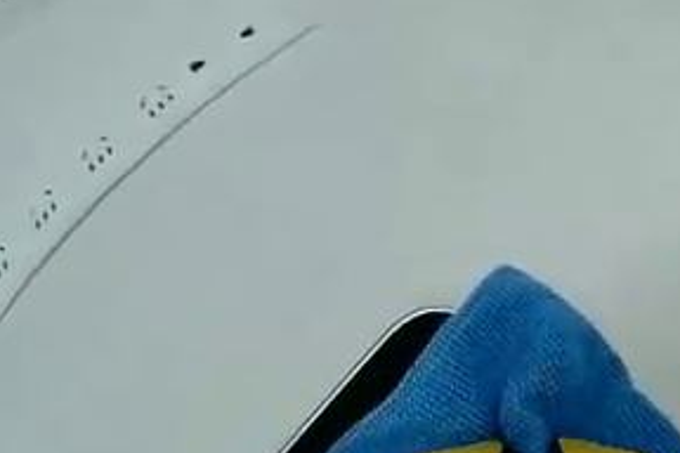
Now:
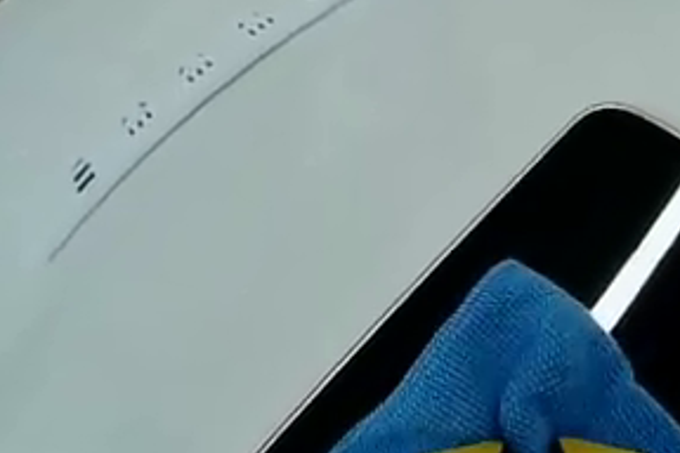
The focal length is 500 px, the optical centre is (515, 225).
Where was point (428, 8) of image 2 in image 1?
[273, 128]
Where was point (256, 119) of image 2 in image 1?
[95, 277]
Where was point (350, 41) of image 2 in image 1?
[187, 177]
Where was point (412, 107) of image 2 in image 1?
[232, 281]
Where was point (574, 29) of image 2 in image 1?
[436, 158]
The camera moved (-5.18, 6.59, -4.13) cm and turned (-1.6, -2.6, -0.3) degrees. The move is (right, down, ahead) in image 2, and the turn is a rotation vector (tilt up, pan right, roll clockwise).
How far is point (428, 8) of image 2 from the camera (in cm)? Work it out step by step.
Same point in image 1: (273, 128)
Lens distortion: too large to triangulate
Estimated depth ≈ 24.4 cm
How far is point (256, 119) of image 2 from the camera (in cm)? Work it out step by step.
Same point in image 1: (95, 277)
Lens distortion: too large to triangulate
Estimated depth ≈ 20.6 cm
